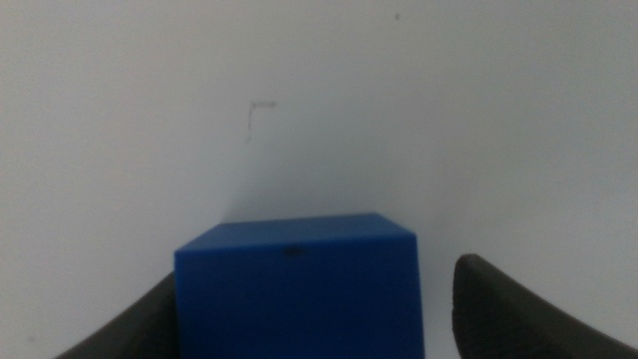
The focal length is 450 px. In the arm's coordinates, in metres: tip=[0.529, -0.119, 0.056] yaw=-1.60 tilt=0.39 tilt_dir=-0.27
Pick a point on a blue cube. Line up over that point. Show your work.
Blue cube: at (300, 290)
Going straight down, the gripper lands at: (333, 297)
Gap right in the image ≈ -0.010 m
Gap up in the image ≈ 0.007 m
Image right, in the arm's axes = (cos(yaw), sin(yaw)) = (cos(-1.60), sin(-1.60)) = (-0.029, -1.000)
Image up, in the arm's axes = (-sin(yaw), cos(yaw)) = (1.000, -0.029)
Move = gap right × image right + gap up × image up = -0.010 × (-0.029, -1.000) + 0.007 × (1.000, -0.029) = (0.007, 0.010) m
Target = tip + move = (0.529, -0.119) + (0.007, 0.010) = (0.536, -0.109) m
Distance to move = √(0.007² + 0.010²) = 0.012 m
Lined up before the move (within 0.02 m)? 0.012 < 0.02, so yes
